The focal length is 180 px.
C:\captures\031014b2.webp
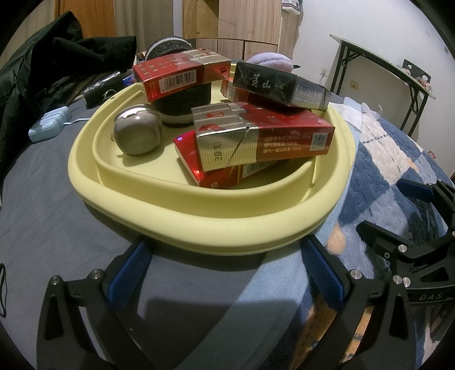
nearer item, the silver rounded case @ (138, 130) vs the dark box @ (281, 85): dark box
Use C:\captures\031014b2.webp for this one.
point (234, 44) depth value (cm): 137.8
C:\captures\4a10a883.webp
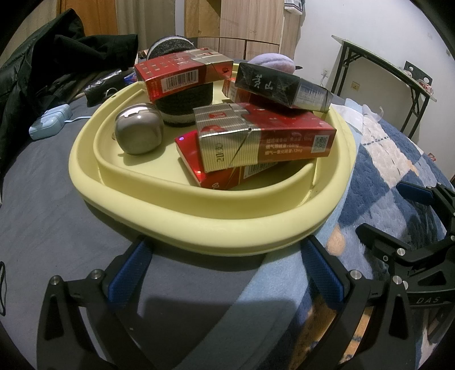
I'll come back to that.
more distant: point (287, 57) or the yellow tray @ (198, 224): point (287, 57)
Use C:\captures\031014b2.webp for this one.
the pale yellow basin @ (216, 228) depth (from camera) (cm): 7.4
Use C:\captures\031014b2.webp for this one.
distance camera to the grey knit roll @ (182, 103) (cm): 15.7
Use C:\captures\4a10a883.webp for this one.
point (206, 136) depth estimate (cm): 8.3
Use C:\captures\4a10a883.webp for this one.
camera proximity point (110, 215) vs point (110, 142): point (110, 215)
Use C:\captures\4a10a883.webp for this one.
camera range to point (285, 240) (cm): 7.9
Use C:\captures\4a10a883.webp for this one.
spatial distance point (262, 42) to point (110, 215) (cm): 184.2
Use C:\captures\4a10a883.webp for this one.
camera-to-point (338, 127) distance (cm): 13.2
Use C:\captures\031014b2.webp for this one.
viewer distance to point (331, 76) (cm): 131.8
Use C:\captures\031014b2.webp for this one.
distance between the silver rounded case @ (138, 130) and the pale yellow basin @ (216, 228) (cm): 11.0
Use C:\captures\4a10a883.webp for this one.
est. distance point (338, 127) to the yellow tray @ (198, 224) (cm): 14.9
